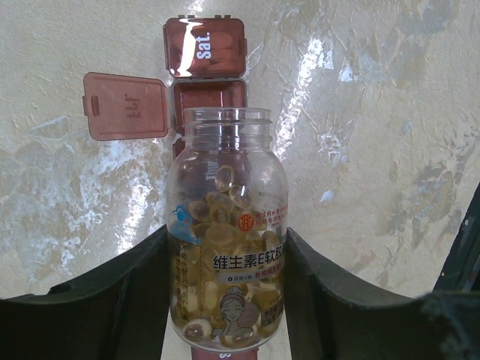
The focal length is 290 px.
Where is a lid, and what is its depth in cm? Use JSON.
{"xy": [204, 48], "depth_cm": 14.2}
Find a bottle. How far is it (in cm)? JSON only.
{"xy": [227, 187], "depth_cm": 10.4}
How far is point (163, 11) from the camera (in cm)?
15.7
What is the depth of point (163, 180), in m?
0.17
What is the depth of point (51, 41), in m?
0.15
